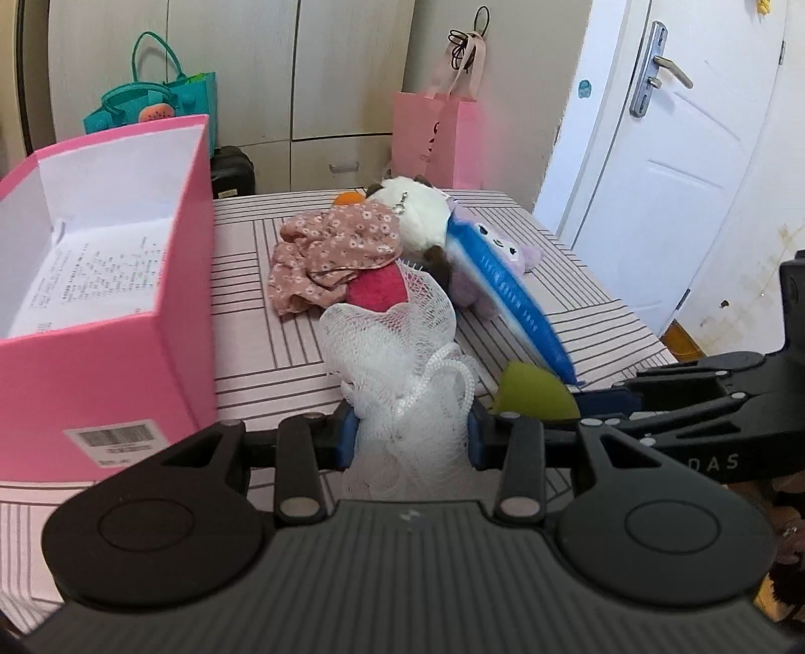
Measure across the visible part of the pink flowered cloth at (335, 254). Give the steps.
Actual span ≈ 9.1 cm
Endpoints: (271, 268), (399, 242)
Span in the image = √((399 − 271)² + (268 − 242)²) = 131 px
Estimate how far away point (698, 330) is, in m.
1.19
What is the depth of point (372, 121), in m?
1.07
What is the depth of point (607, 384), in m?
0.26
